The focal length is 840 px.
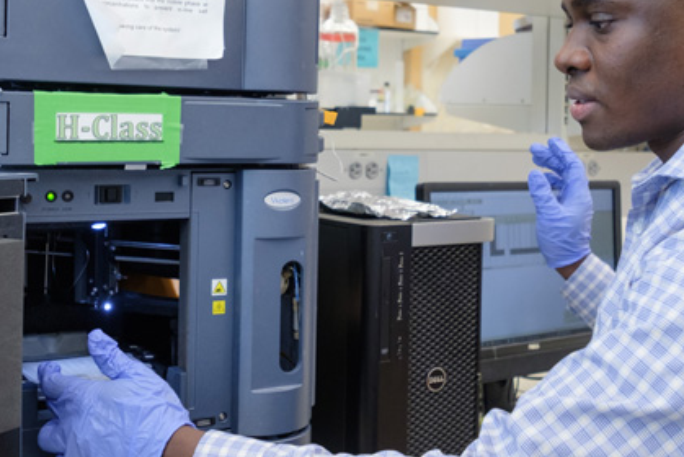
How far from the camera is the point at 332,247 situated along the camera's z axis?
109 cm

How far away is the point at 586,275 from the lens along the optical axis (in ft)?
4.63

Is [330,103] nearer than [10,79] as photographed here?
No

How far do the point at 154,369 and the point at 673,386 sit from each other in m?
0.45

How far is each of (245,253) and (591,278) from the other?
0.81m

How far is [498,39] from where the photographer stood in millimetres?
2052

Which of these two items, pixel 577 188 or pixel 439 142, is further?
pixel 439 142

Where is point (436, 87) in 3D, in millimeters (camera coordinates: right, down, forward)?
(611, -930, 5503)

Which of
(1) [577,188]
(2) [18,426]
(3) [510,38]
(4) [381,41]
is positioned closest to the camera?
(2) [18,426]

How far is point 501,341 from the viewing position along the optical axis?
1.52 metres

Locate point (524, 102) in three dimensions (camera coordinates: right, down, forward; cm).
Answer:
(43, -30, 200)

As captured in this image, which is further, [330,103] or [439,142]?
[330,103]

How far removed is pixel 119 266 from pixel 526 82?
1.35 meters

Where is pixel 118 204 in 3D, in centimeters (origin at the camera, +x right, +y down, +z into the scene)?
(-20, -2, 72)

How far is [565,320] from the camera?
1.62 m

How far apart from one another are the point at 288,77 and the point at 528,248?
88 cm

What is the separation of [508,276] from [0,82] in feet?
3.48

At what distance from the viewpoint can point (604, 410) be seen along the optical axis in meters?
0.66

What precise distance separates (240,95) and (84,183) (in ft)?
0.57

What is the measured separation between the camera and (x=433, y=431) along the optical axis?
3.78ft

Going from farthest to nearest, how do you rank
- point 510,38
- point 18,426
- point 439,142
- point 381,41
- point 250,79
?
point 381,41 > point 510,38 > point 439,142 > point 250,79 > point 18,426

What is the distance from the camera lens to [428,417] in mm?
1144

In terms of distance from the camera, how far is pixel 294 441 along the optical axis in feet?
2.74
